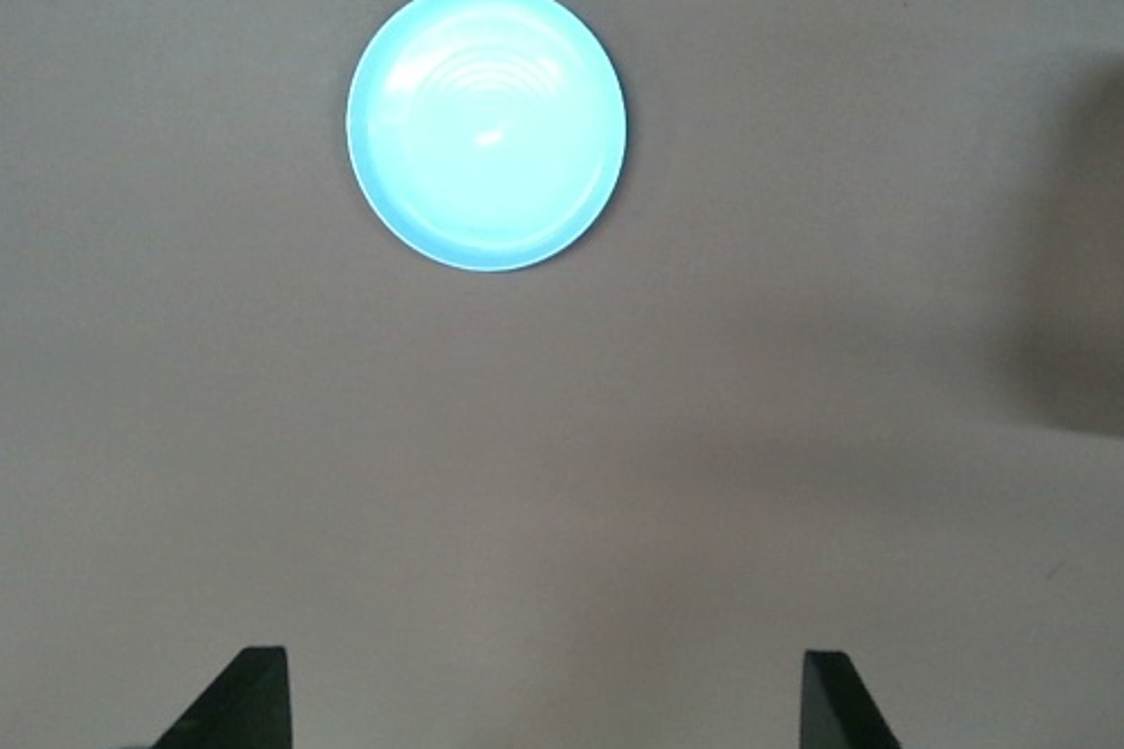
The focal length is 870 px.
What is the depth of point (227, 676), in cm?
13.9
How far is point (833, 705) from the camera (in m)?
0.129
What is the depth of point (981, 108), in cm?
57.3
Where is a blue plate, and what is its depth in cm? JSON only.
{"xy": [485, 102], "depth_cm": 57.8}
